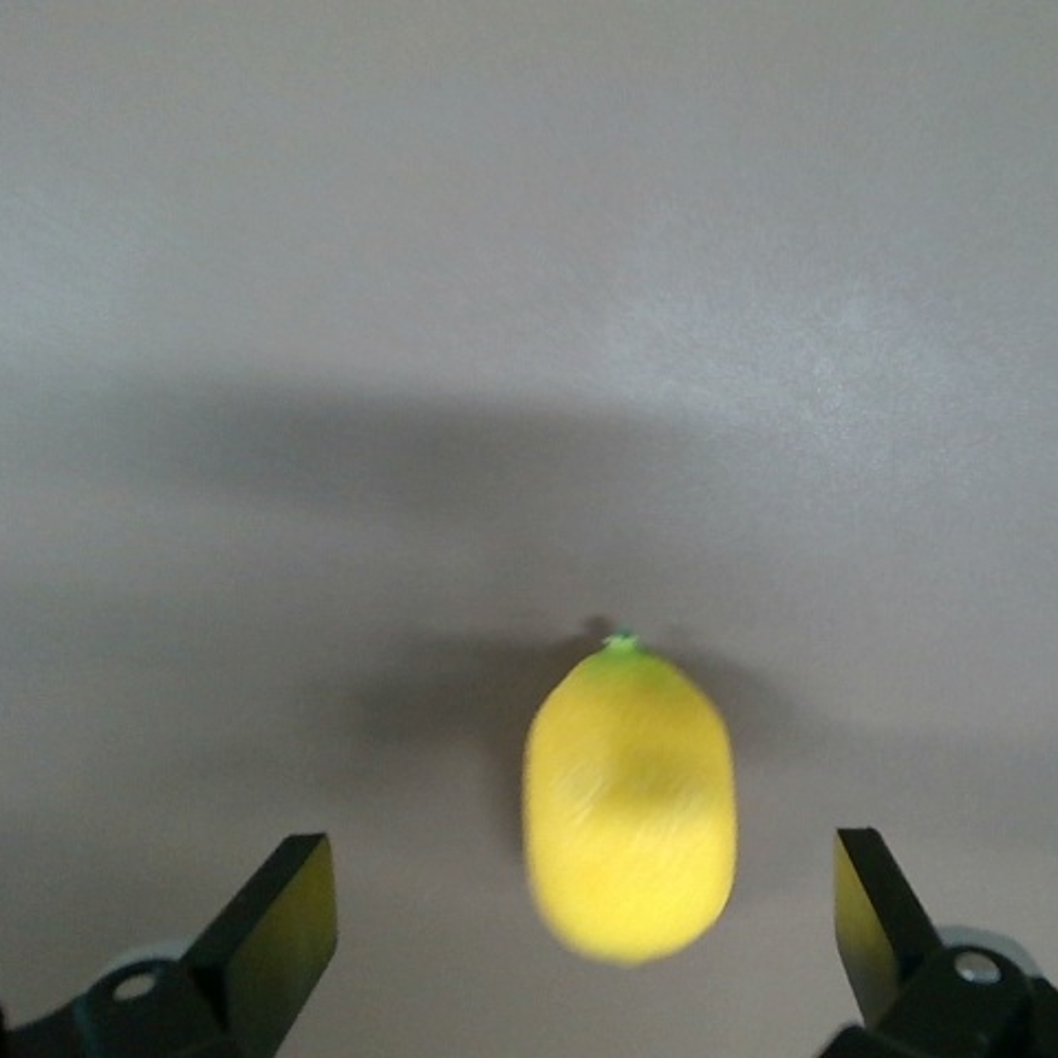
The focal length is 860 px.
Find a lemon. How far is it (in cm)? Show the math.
Pixel: (629, 801)
Opposite edges: (523, 800), (735, 800)
Size in pixels = 735 − 523 = 212 px
Physical size ≈ 6.0 cm
Depth = focal length × physical size / size in pixels = 860 × 6.0 / 212 = 24.3 cm
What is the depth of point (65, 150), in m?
0.257
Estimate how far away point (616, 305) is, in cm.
26.5
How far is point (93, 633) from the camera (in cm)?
27.6
